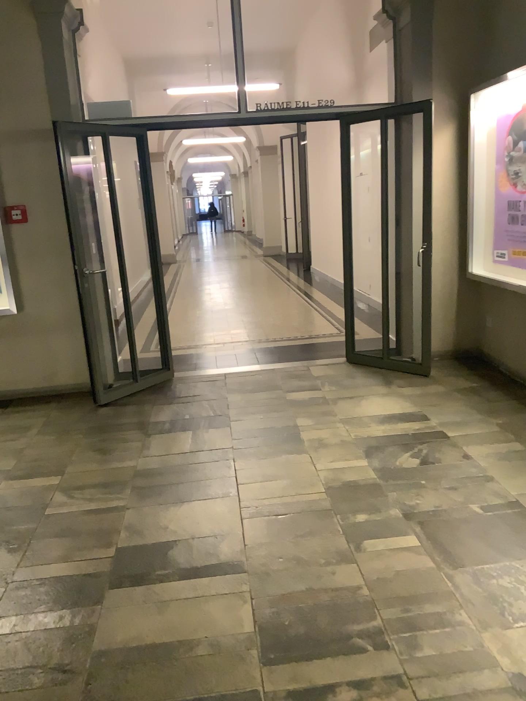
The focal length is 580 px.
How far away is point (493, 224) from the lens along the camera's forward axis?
15.1 ft

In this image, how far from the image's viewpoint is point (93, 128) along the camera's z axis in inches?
170

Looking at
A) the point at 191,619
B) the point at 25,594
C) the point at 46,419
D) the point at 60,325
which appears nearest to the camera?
the point at 191,619

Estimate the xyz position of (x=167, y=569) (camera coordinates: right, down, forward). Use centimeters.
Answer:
(-40, 95, 245)

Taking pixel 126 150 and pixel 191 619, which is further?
pixel 126 150

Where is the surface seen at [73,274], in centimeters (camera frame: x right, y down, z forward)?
(-144, -53, 448)

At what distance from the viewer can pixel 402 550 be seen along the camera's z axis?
2477 mm

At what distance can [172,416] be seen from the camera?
4230 mm

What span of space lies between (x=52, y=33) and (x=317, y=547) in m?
4.10

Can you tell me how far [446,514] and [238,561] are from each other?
1.00m

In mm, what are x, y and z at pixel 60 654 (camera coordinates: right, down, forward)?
(-696, 1077, 2016)

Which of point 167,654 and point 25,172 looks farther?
point 25,172

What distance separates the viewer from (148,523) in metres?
2.82

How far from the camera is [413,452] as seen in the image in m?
3.41

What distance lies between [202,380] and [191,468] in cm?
165

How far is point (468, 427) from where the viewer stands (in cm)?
373

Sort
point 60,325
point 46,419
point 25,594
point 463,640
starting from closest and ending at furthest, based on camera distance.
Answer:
point 463,640 < point 25,594 < point 46,419 < point 60,325

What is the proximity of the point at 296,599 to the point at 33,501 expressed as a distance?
1.62m

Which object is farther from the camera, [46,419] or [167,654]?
[46,419]

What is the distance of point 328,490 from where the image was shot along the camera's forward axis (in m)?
3.03

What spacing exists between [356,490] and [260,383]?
1.92 metres

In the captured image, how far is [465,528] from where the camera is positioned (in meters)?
2.60

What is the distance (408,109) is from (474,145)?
64cm
